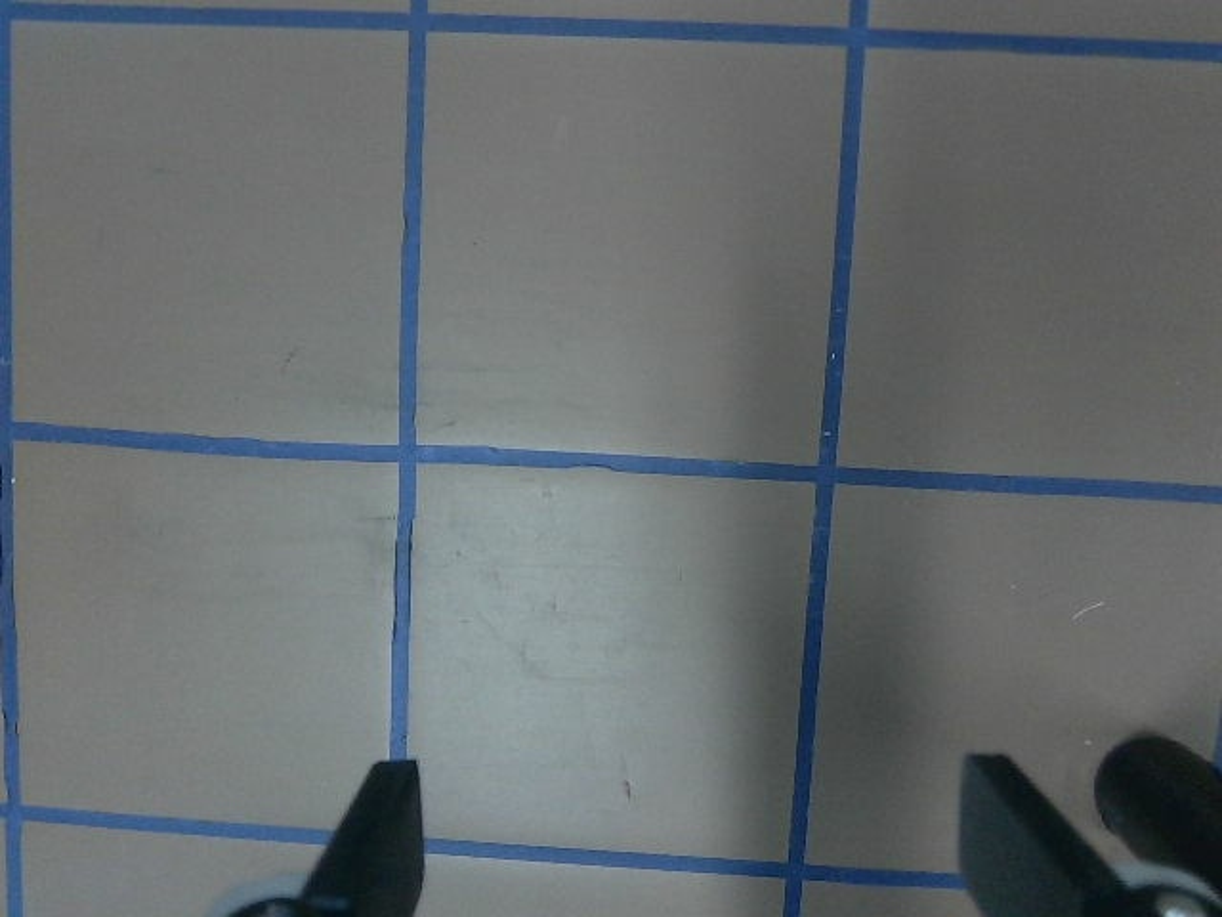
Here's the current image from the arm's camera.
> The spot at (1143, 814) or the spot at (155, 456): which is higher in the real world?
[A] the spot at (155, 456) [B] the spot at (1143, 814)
[B]
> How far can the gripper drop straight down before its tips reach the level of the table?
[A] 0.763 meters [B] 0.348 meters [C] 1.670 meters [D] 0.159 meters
[B]
